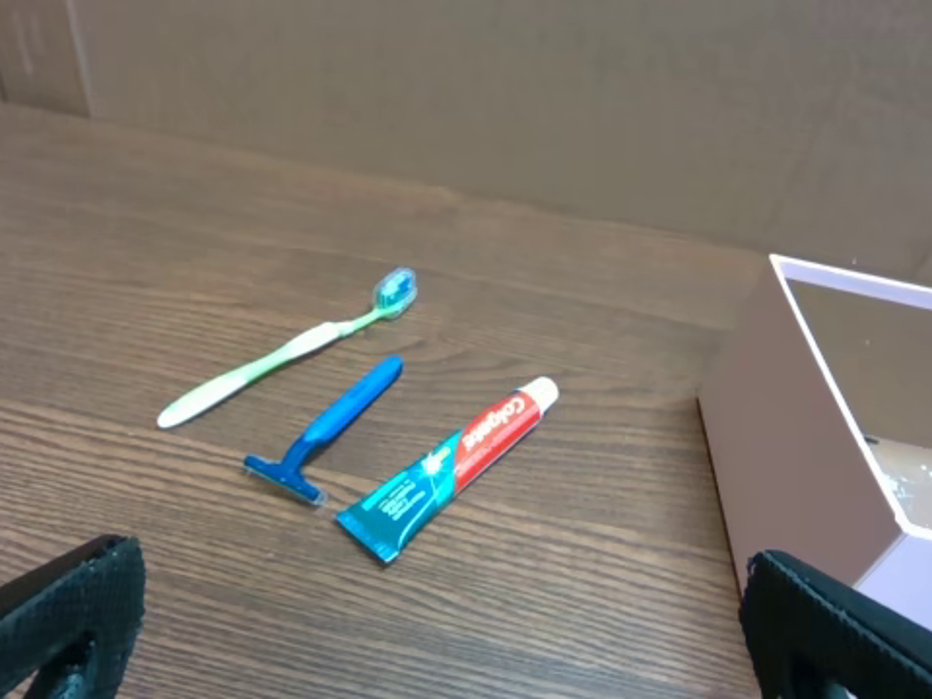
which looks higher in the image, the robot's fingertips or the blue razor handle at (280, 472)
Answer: The blue razor handle at (280, 472)
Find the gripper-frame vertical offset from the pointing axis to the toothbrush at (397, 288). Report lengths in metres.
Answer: 0.073 m down
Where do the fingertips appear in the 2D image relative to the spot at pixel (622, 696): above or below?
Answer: Above
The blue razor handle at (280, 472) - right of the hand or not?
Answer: No
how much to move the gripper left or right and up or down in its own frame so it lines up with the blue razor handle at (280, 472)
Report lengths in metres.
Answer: 0.074 m to the left, 0.107 m down
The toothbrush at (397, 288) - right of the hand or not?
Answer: No
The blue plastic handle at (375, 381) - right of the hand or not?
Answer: No
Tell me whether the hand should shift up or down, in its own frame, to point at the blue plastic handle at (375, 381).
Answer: Down
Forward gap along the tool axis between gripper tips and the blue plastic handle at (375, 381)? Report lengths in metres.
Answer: 0.234 m
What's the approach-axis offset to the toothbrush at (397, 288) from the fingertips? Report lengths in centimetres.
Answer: 32.1 cm
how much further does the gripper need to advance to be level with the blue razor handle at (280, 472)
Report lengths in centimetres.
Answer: 16.8 cm
